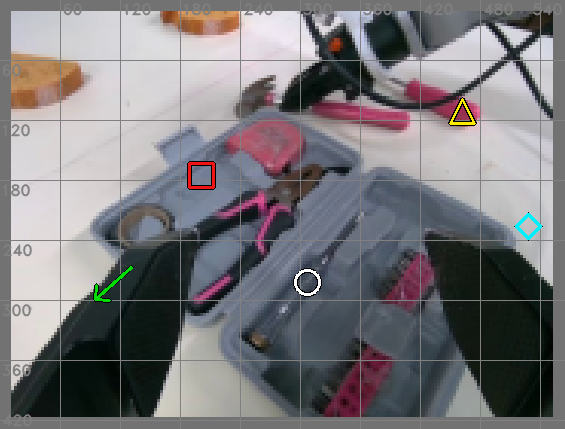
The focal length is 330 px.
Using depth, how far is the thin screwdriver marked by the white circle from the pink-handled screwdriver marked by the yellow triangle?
26.9 centimeters.

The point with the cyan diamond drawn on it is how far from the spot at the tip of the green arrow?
31.9 centimeters.

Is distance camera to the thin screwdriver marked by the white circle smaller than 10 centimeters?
Nope.

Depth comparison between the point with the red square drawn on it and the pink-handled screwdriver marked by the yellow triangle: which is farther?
The pink-handled screwdriver marked by the yellow triangle.

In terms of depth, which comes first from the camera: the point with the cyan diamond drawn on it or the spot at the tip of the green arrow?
The spot at the tip of the green arrow.

